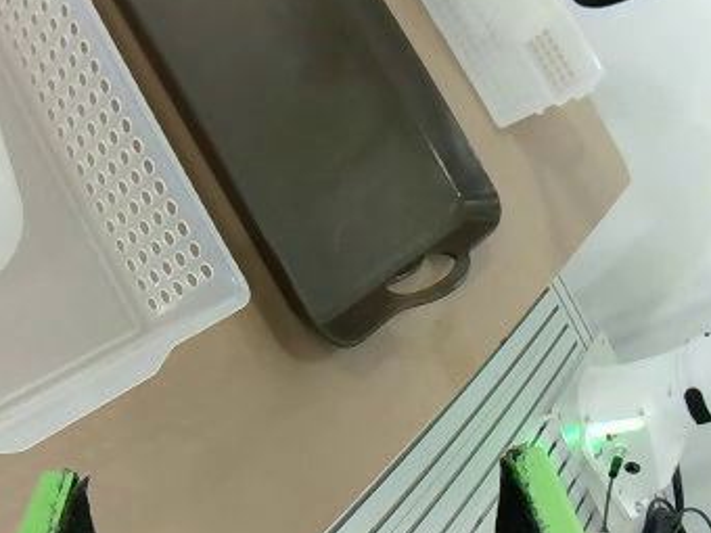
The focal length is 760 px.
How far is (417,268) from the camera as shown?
58.6cm

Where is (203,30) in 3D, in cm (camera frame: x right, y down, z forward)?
(-10.6, -16.9, 51.5)

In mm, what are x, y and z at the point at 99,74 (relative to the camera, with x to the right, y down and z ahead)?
(-127, -97, 357)

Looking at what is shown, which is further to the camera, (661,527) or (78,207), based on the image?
(661,527)

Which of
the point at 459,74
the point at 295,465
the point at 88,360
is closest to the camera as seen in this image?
the point at 88,360

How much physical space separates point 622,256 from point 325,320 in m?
1.411

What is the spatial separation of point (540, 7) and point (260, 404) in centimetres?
66.3

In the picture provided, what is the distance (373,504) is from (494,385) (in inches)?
10.32

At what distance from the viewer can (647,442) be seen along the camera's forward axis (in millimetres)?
915

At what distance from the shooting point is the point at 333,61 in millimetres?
609

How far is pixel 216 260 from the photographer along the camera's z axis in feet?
1.182

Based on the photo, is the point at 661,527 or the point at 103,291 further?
the point at 661,527

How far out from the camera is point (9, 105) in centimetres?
38.5

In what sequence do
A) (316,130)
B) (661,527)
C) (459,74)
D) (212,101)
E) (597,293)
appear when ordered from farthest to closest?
1. (597,293)
2. (661,527)
3. (459,74)
4. (316,130)
5. (212,101)

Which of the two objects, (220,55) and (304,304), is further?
(220,55)

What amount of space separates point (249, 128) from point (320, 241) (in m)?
0.092

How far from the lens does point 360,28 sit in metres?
0.658

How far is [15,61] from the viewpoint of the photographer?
0.388 metres

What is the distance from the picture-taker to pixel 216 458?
0.404 meters

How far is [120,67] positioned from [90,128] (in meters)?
0.040

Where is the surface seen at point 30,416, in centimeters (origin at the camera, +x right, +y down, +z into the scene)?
(-13.9, 6.6, 30.2)

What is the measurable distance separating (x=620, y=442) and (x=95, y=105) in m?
0.801

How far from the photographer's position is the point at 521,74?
2.480 feet
